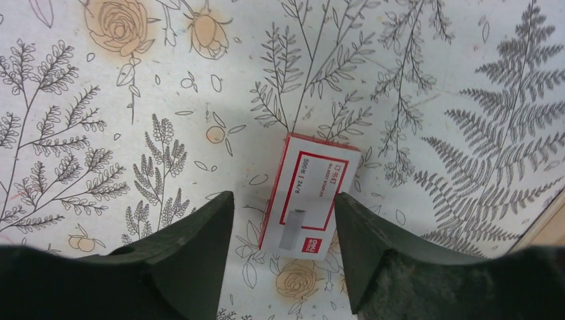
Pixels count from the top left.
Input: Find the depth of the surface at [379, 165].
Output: about 0.163 m
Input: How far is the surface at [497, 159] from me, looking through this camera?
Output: about 0.170 m
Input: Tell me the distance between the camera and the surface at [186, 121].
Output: about 0.144 m
